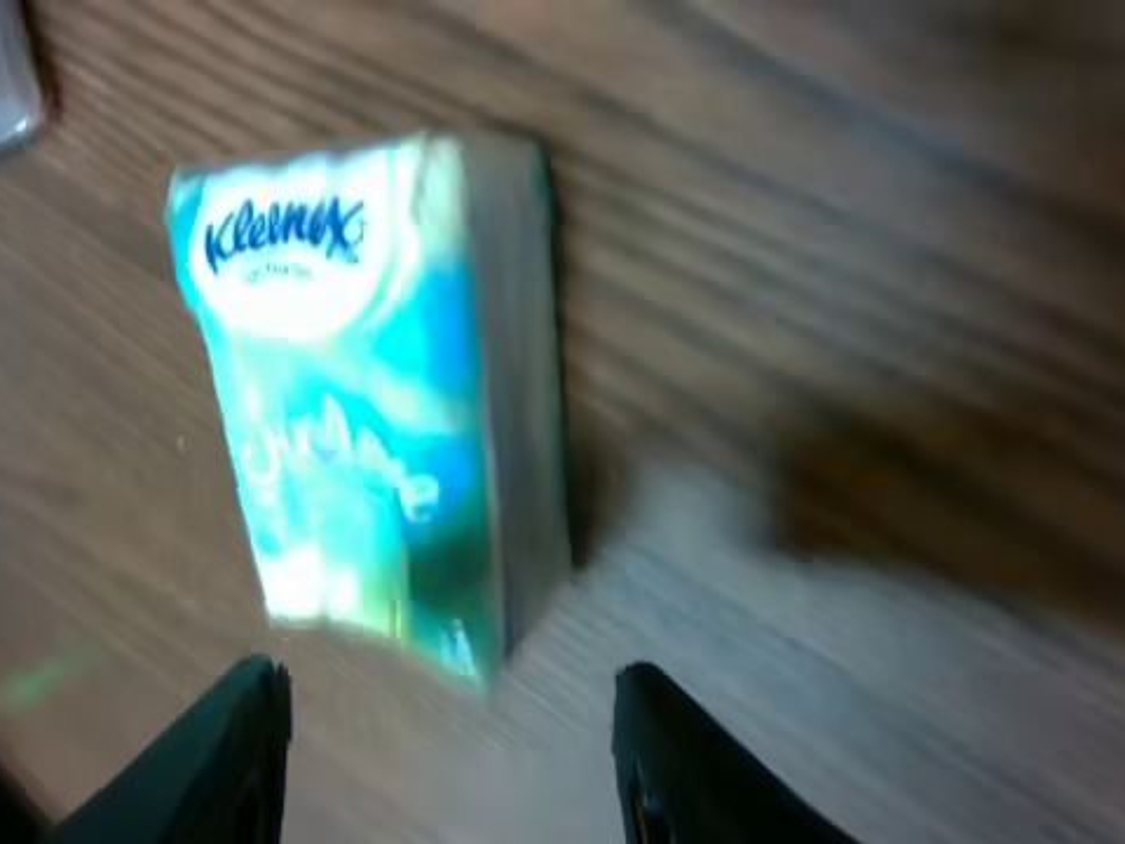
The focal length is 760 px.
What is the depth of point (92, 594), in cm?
22.9
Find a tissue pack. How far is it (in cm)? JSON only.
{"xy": [364, 254], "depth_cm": 8.8}
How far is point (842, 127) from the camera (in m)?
0.084
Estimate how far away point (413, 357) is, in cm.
9.0
